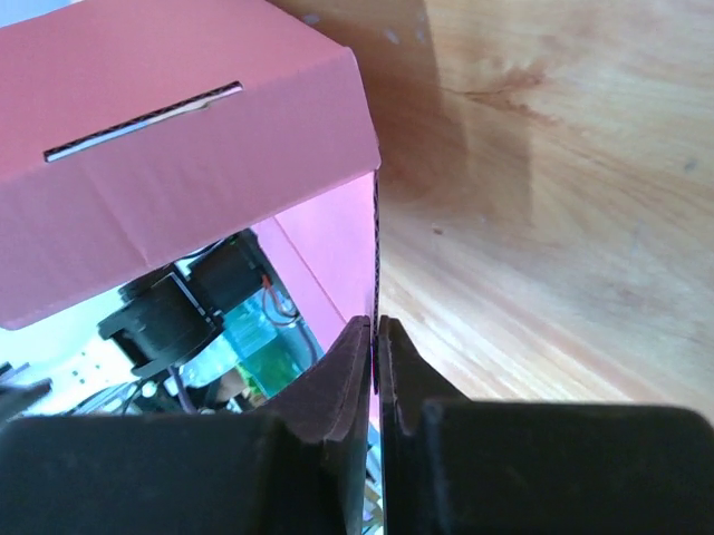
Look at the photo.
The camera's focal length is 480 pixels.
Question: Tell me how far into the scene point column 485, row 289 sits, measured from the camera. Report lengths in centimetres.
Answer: approximately 15.8 cm

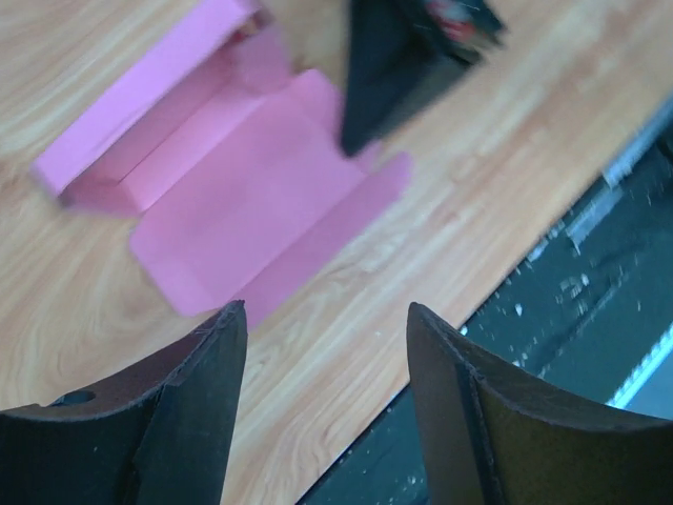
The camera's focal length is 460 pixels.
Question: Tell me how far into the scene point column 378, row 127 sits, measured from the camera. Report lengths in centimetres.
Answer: approximately 24.3 cm

